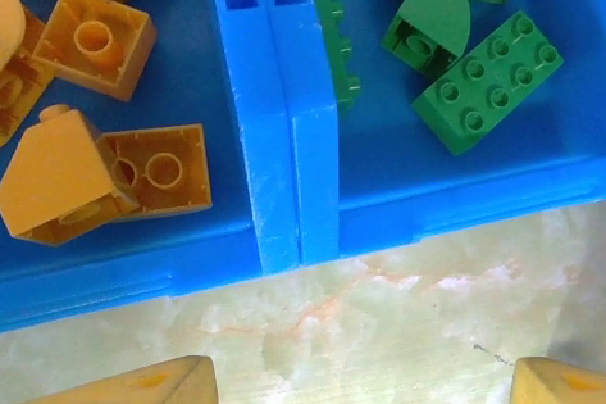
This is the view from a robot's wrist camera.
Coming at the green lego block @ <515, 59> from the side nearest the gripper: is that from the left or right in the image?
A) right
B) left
B)
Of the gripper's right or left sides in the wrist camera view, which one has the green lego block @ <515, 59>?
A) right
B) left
A)
